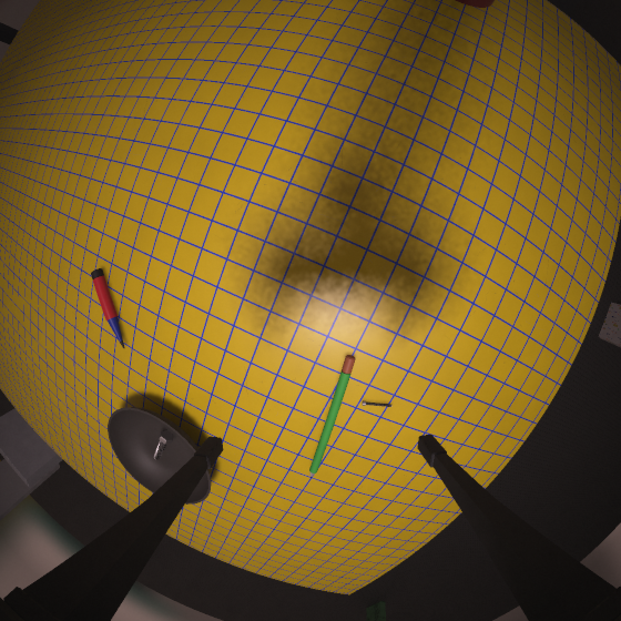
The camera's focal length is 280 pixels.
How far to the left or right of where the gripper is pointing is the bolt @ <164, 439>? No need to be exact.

17 cm to the left

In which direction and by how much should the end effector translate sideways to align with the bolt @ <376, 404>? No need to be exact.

5 cm to the right

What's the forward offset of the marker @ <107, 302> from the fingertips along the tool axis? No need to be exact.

12 cm

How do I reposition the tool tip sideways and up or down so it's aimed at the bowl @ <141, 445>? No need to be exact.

23 cm to the left, 12 cm down

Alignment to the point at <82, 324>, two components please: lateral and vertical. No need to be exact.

29 cm to the left, 4 cm up

